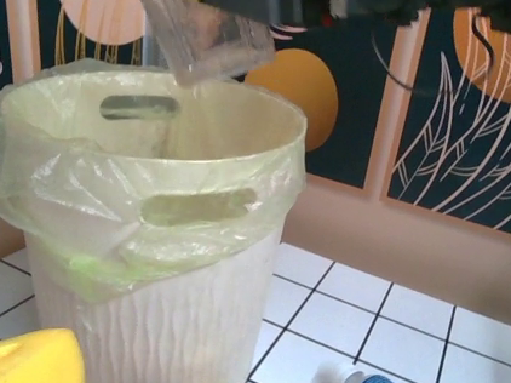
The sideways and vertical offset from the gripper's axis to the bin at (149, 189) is 4.5 inches to the left and 3.2 inches down.
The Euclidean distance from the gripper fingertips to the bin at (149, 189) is 10.4 inches.
